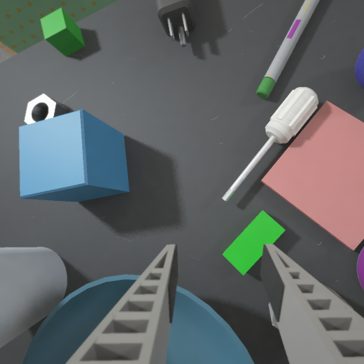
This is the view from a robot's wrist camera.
[INFO] L/R offset from the fingertips to the cube near <71, 159> (metres): left by 0.096
[INFO] fingertip aim correction toward the plug near <176, 17> (metres): left by 0.029 / up by 0.141
[INFO] forward reach from fingertips to the block near <253, 242> (metres): 0.049
[INFO] distance camera to the cube near <71, 159> (metres): 0.152
[INFO] forward reach from fingertips to the tile near <343, 174> (metres): 0.061
